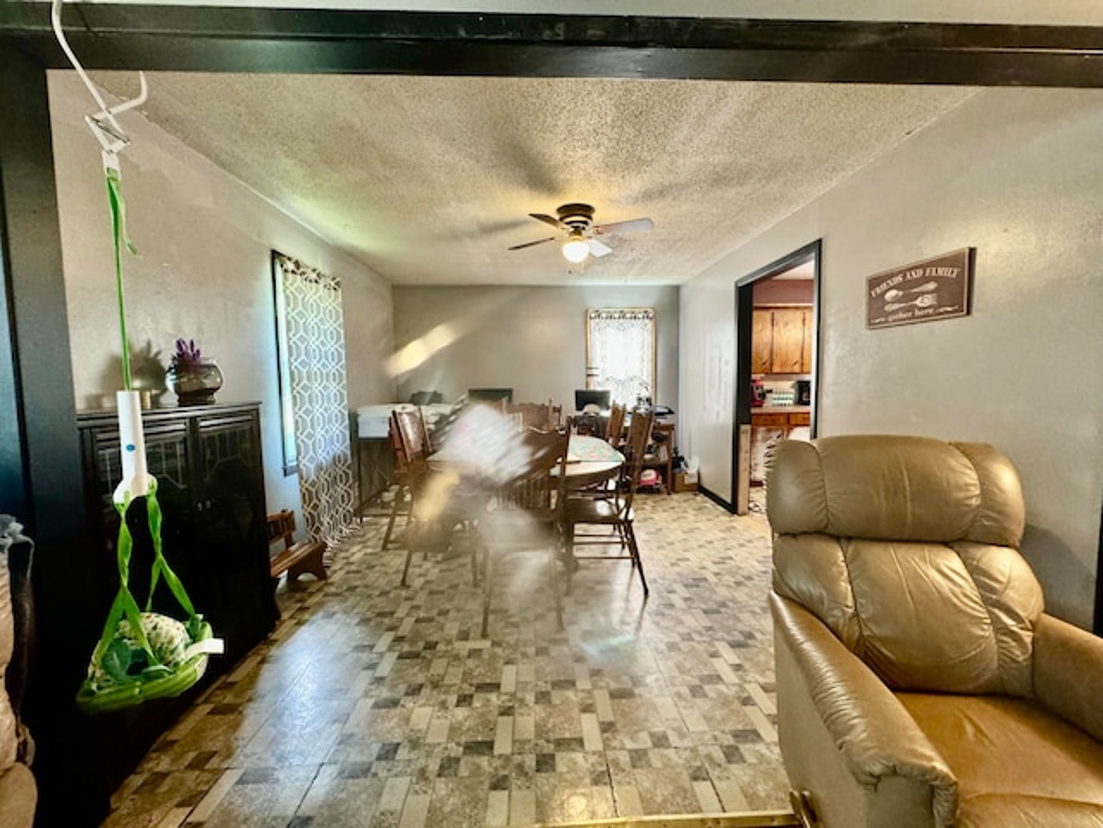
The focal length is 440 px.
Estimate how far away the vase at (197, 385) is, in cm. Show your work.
Edges: (165, 381), (223, 381)
True span ~ 25.8 cm
Span in the image = 223 - 165 = 58 px
Depth = focal length * true span / span in the image = 440 * 25.8 / 58 = 195.7 cm
